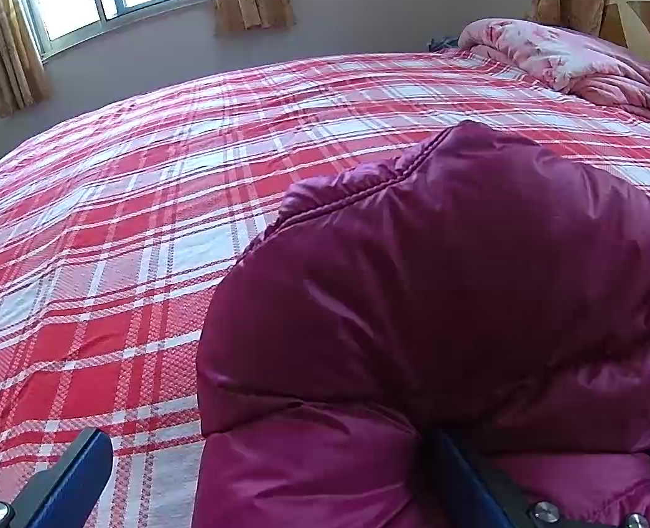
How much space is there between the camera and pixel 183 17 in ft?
4.867

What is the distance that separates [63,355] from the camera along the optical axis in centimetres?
17.5

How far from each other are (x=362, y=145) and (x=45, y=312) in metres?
0.308

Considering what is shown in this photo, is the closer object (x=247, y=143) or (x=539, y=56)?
(x=247, y=143)

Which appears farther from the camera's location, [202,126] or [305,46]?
[305,46]

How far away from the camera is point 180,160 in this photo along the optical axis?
1.294 feet

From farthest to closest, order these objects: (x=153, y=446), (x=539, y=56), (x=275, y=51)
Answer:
(x=275, y=51), (x=539, y=56), (x=153, y=446)

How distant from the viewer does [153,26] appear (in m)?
1.472

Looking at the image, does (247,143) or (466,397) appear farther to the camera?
(247,143)

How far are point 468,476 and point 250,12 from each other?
6.004ft

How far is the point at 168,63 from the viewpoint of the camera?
5.211ft

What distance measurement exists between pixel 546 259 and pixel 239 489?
9.6cm

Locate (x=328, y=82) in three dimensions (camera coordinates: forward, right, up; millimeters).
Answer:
(665, 16, 342)

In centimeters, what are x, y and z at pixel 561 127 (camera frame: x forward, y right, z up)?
(43.4, 33.1, 19.8)

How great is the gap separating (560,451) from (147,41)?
2.037m

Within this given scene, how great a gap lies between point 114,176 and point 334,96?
342 millimetres

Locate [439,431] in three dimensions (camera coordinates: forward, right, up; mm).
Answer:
(97, 34, -45)

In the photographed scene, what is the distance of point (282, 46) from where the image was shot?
1.649 m

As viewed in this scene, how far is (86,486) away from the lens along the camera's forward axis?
0.077m

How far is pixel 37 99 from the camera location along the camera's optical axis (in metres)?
1.410

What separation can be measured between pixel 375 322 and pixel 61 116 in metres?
2.152

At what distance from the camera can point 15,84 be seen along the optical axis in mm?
1296

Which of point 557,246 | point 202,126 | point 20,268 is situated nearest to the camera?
point 557,246
